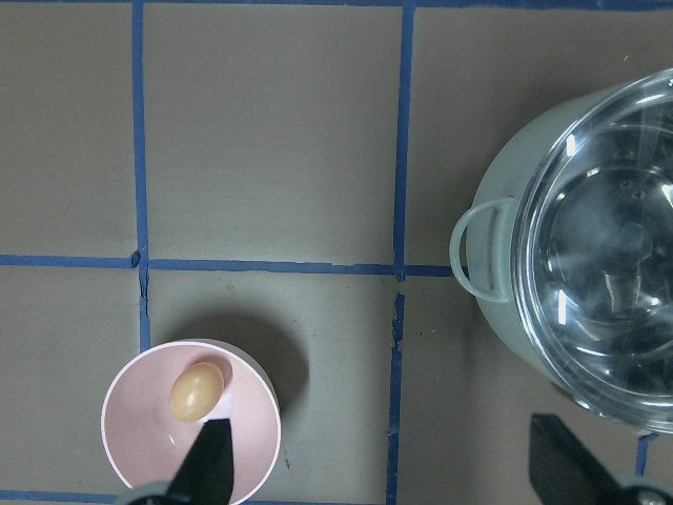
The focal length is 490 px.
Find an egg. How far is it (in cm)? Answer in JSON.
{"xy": [197, 389], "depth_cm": 42.8}
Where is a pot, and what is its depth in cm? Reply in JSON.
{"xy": [566, 225], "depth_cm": 40.3}
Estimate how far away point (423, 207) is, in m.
0.45
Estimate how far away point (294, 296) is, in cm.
45.8
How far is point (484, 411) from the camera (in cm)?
46.7
